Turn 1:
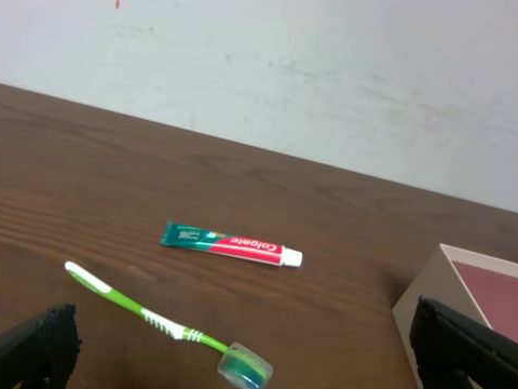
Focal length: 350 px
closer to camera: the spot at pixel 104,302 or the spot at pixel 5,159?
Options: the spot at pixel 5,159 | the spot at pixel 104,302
the spot at pixel 104,302
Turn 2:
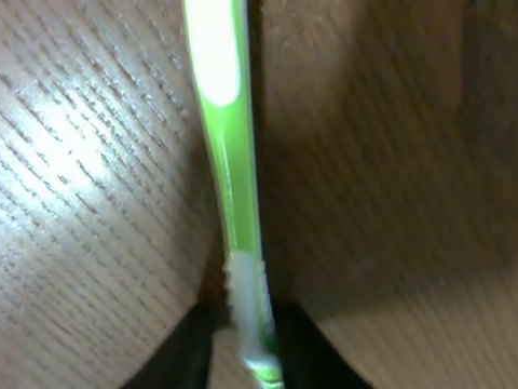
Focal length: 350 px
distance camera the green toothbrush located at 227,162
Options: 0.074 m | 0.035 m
0.074 m
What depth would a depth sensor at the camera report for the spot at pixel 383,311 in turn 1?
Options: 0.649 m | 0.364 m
0.364 m
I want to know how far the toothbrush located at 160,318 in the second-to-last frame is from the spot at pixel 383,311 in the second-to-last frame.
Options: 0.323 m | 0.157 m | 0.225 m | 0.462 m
0.225 m
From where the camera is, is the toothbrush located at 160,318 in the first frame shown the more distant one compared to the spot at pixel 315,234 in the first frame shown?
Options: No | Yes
No
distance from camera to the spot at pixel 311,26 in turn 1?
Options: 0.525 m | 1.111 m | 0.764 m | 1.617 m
0.525 m
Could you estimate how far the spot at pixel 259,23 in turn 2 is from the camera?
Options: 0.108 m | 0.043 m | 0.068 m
0.068 m
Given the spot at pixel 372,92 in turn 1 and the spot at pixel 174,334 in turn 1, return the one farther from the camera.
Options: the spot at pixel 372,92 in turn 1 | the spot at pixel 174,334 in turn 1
the spot at pixel 372,92 in turn 1
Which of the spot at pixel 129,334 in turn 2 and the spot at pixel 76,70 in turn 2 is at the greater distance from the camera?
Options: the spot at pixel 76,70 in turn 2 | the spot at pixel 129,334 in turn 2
the spot at pixel 129,334 in turn 2
